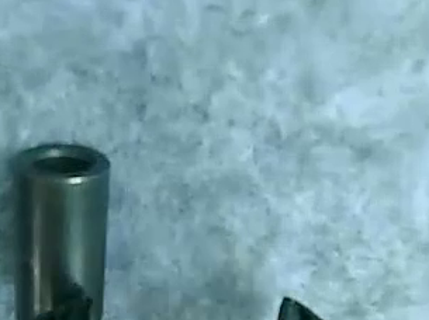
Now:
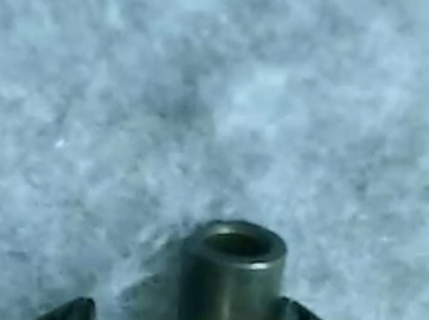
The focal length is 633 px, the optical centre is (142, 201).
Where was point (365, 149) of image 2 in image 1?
[128, 65]
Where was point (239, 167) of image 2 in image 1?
[14, 82]
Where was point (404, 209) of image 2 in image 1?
[173, 126]
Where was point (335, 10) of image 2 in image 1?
out of view
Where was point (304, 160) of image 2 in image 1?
[73, 76]
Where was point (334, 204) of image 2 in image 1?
[107, 119]
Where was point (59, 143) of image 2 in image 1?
out of view
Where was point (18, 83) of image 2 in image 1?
out of view
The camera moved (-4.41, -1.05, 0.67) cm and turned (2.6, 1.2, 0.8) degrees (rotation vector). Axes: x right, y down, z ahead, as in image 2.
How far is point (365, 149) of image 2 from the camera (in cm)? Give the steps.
In image 1: (128, 65)
Lens distortion: small
Corrected for the turn = (128, 65) rotated by (-2.6, -1.2, -0.8) degrees = (113, 95)
Parallax in x = 113 - 365 = -252 px
Pixels from centre = 113 - 142 = -29 px
Depth = (focal length * move right - pixels from centre * move ahead) / parallax = (633 * (-4.41) - (-29) * 0.67) / (-252) = (-2791.53 - (-19.43)) / (-252) = -2772.1 / (-252) = 11.0 cm
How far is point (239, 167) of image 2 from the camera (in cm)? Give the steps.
In image 1: (14, 82)
Lens distortion: small
Corrected for the turn = (14, 82) rotated by (-2.6, -1.2, -0.8) degrees = (0, 113)
Parallax in x = 0 - 239 = -239 px
Pixels from centre = 0 - 142 = -142 px
Depth = (focal length * move right - pixels from centre * move ahead) / parallax = (633 * (-4.41) - (-142) * 0.67) / (-239) = (-2791.53 - (-95.14)) / (-239) = -2696.39 / (-239) = 11.3 cm
